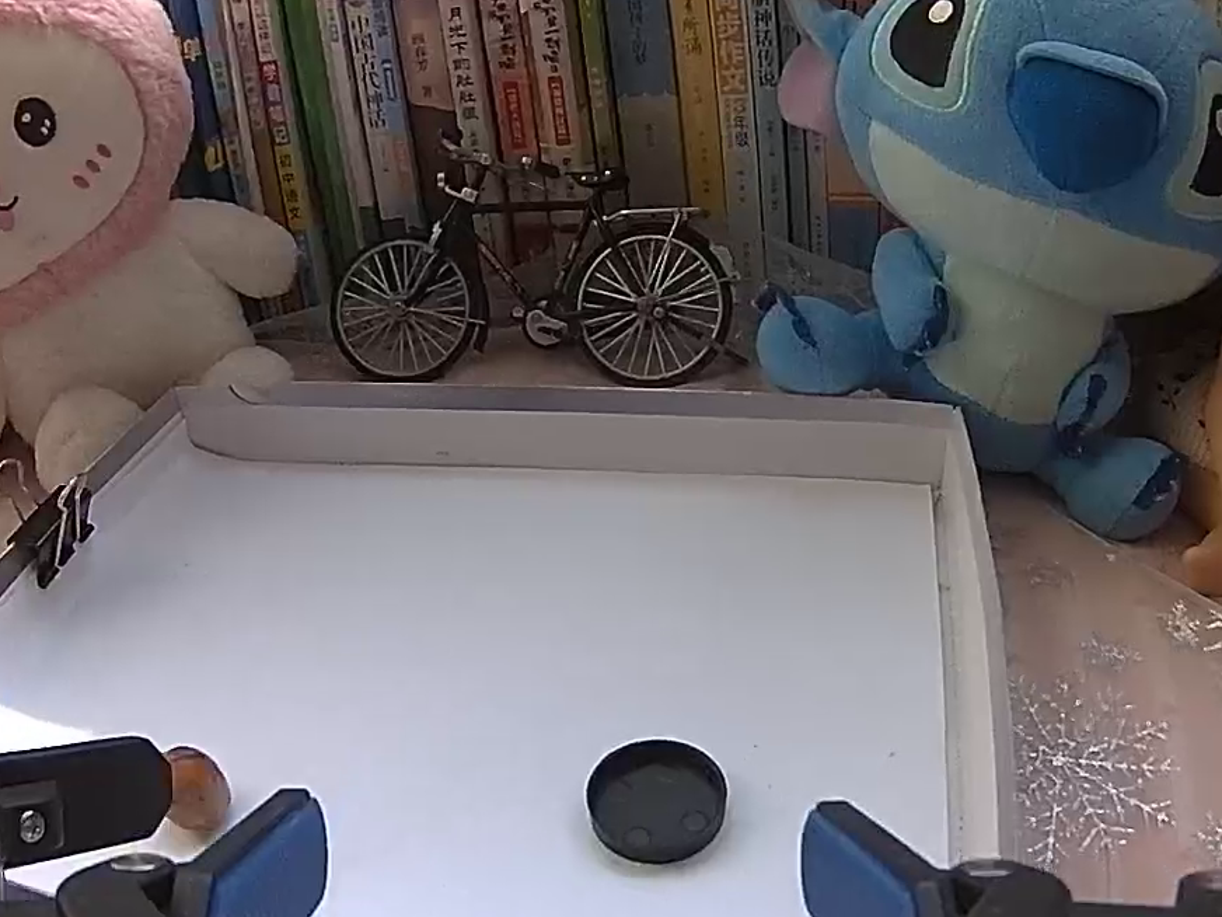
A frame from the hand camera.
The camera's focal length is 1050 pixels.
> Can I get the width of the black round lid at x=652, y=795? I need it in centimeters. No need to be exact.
About 3 centimeters across.
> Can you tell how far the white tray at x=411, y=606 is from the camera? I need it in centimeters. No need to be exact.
32 centimeters from the camera.
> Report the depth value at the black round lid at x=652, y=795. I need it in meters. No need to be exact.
The depth is 0.25 meters.
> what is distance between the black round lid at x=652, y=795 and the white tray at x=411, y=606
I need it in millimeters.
That's roughly 110 millimeters.
